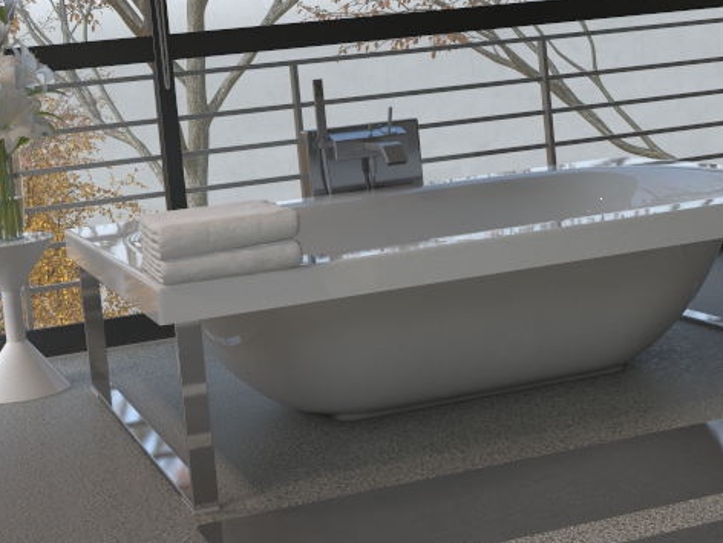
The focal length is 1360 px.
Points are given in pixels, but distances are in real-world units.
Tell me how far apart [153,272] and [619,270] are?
1.25 m

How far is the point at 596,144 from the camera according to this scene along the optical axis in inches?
279

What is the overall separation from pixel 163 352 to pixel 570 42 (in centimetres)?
329

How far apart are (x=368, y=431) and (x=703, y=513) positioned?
3.27 feet

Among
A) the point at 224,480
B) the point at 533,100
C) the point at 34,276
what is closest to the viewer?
the point at 224,480

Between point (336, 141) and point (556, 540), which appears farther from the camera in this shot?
point (336, 141)

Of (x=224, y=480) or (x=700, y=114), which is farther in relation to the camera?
(x=700, y=114)

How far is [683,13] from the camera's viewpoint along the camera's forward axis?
291 inches

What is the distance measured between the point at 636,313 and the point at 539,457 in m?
0.65

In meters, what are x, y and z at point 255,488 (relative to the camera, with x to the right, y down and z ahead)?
(-0.24, 0.49, 3.14)

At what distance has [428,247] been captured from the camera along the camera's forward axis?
3113 millimetres

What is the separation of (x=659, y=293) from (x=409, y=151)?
1178 millimetres

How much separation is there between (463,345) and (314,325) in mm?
413

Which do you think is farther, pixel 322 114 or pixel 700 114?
pixel 700 114

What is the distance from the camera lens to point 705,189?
405 centimetres

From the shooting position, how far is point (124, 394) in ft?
13.5

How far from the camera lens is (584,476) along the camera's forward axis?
3036 millimetres

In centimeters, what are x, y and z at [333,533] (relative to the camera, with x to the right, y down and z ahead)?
(-6, 53, 282)

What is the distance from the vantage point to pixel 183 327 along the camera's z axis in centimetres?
293

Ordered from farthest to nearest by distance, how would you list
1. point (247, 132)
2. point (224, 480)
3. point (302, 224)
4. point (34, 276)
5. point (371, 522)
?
point (34, 276) → point (247, 132) → point (302, 224) → point (224, 480) → point (371, 522)

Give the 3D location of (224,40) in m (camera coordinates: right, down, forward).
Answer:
(-0.49, -0.83, 4.83)

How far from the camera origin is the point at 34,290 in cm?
770

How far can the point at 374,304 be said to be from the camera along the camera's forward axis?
3323 mm
